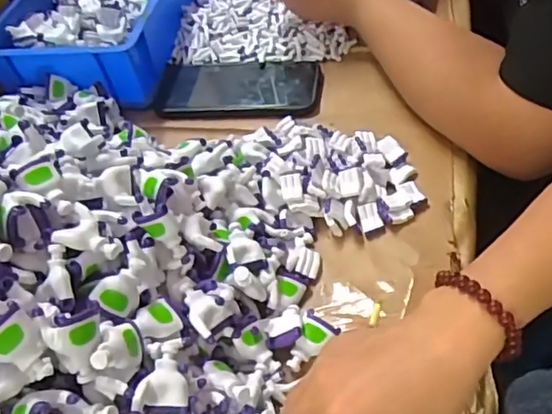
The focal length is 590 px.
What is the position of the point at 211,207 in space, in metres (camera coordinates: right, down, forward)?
(-0.049, 0.001, 0.465)

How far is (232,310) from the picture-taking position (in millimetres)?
394

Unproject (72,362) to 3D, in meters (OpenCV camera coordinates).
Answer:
(-0.113, 0.087, 0.337)

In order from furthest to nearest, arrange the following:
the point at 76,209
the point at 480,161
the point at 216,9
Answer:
the point at 216,9, the point at 480,161, the point at 76,209

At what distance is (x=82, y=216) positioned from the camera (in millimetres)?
396

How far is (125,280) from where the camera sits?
375mm

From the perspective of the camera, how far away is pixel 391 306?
16.76 inches

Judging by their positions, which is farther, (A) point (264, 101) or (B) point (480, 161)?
(A) point (264, 101)

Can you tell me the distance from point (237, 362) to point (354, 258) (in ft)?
0.41

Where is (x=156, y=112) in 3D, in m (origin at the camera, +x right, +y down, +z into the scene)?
(-0.124, -0.098, 0.633)

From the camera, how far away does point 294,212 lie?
482 mm

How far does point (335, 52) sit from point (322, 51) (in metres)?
0.01

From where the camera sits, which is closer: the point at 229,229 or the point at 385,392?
the point at 385,392

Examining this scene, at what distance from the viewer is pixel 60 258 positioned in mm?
374

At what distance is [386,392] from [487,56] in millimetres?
347

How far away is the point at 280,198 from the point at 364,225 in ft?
0.24

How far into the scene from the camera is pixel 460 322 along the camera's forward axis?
290mm

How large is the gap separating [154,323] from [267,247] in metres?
0.11

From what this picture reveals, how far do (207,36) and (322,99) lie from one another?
0.18 meters

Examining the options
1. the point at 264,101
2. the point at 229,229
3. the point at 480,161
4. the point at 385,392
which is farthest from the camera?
the point at 264,101

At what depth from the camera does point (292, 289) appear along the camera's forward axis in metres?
0.44

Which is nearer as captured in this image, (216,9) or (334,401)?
(334,401)

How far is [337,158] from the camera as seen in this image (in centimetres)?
51.7
